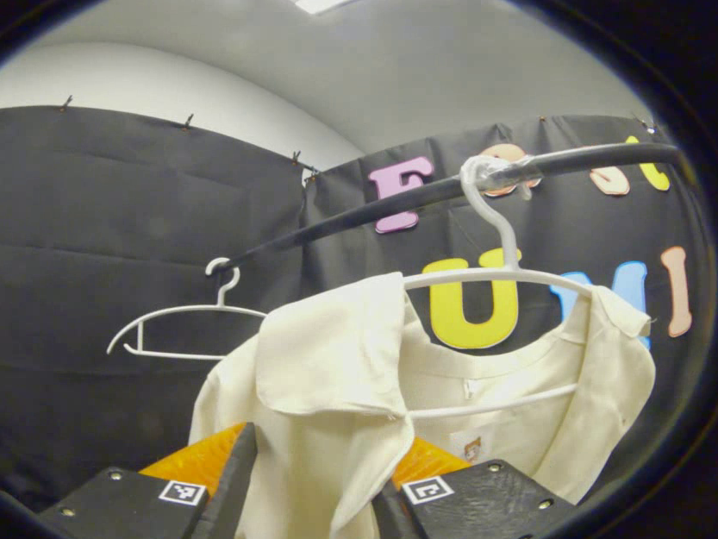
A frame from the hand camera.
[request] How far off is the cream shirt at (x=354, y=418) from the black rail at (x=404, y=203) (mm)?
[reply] 208 mm.
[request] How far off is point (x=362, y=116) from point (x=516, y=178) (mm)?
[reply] 2726 mm.
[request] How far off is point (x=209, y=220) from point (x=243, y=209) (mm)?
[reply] 172 mm.
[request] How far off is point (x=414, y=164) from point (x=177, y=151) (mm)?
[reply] 982 mm.
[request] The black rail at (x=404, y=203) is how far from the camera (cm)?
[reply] 25.0 cm.
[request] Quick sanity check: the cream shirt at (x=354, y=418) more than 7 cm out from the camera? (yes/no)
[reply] Yes.
